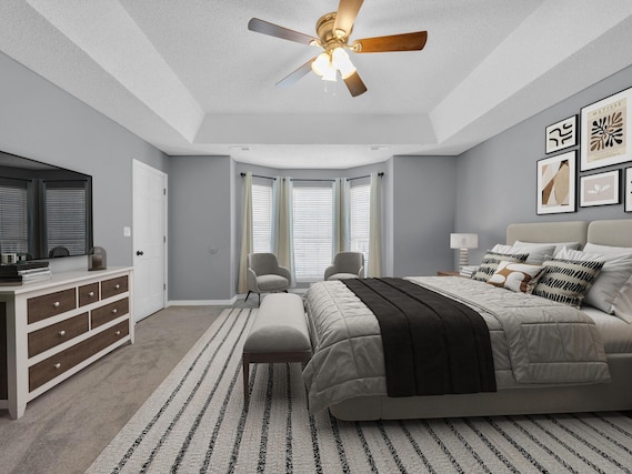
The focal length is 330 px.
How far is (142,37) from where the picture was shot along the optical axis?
2847 millimetres

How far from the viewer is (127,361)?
3007 millimetres

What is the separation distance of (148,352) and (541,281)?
141 inches

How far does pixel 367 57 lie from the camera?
3.26m

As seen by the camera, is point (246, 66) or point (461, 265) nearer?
point (246, 66)

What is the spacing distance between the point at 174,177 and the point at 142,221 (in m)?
1.19

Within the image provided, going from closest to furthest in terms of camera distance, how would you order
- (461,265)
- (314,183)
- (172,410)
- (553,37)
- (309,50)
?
(172,410) → (553,37) → (309,50) → (461,265) → (314,183)

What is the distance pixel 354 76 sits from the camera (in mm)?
2762

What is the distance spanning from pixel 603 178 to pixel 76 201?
188 inches

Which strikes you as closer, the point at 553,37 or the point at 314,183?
the point at 553,37

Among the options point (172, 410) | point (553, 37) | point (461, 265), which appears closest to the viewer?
point (172, 410)

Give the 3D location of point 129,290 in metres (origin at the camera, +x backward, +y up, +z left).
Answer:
(-3.42, -0.56, 1.96)

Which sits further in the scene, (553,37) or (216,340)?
(216,340)

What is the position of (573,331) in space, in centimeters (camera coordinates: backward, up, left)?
(-210, -57, -156)

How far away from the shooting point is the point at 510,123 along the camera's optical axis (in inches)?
163

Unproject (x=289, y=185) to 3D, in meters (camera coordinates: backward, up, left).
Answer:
(-6.52, 1.00, 0.53)

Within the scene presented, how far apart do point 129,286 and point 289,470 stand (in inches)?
104

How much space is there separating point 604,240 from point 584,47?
152cm

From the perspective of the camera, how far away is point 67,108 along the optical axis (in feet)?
9.83

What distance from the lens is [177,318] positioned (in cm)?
462

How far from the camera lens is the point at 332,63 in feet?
8.43

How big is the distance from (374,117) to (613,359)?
3.73m

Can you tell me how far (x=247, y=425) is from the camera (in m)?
2.01
